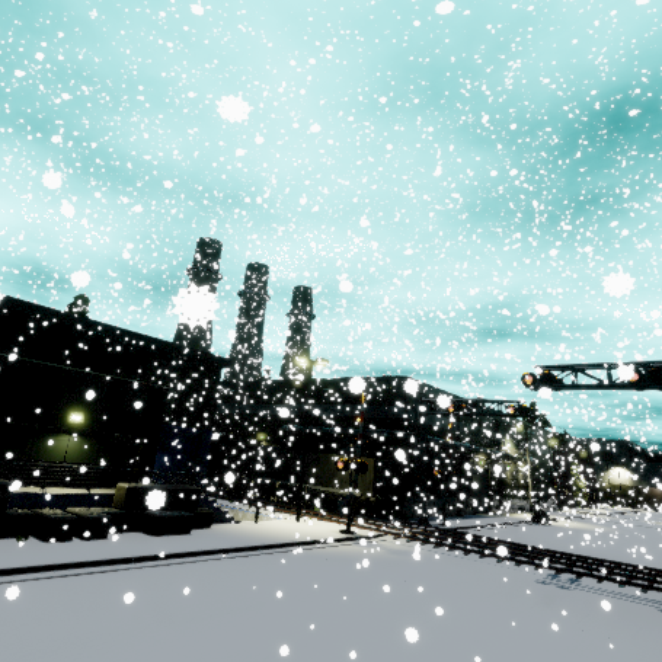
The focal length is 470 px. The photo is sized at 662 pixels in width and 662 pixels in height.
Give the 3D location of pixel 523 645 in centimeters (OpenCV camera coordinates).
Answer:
(481, 798, 1317)

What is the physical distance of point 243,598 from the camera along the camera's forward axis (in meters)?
13.9

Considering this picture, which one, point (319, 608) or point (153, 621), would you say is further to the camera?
point (319, 608)

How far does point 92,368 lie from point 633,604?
96.3ft

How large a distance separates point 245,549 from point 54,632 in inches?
411

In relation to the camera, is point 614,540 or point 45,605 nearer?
point 45,605

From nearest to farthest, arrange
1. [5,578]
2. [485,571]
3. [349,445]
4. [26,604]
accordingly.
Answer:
1. [26,604]
2. [5,578]
3. [485,571]
4. [349,445]

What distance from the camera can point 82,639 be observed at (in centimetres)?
975

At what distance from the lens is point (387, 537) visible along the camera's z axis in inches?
1095

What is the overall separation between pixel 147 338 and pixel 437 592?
23.6m

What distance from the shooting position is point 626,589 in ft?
70.0

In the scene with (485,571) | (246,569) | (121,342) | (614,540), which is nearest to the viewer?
(246,569)

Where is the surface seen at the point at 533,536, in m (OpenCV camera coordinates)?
(15.22, 15.55, 38.79)

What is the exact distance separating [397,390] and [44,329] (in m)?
26.9

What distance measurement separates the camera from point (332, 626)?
12592mm

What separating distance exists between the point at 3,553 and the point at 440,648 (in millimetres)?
12839

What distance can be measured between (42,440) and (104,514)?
179 inches

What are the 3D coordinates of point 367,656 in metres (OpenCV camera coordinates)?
(0.71, 7.08, 10.97)

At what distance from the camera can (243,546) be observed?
64.7 ft

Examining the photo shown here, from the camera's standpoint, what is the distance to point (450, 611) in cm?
1531

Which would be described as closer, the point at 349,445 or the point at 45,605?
the point at 45,605

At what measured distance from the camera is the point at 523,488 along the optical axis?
61.9 meters

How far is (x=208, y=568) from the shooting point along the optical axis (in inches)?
659
